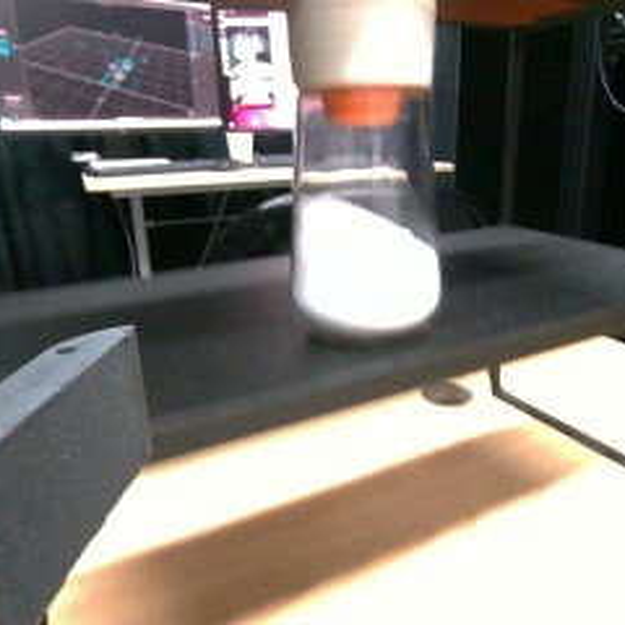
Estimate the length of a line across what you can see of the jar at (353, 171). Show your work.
Physical size ≈ 5.5 cm
Endpoints: (294, 172), (429, 170)
Size in pixels = √((429 − 294)² + (172 − 170)²) = 135 px
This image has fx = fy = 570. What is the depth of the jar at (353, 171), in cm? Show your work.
Distance from the camera = focal length × physical size / size in pixels = 570 × 5.5 / 135 = 23.2 cm
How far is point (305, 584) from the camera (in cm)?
33.8
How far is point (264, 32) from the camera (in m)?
1.663
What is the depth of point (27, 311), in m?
0.266
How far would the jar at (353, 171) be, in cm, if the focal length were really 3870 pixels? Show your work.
Distance from the camera = focal length × physical size / size in pixels = 3870 × 5.5 / 135 = 157.7 cm
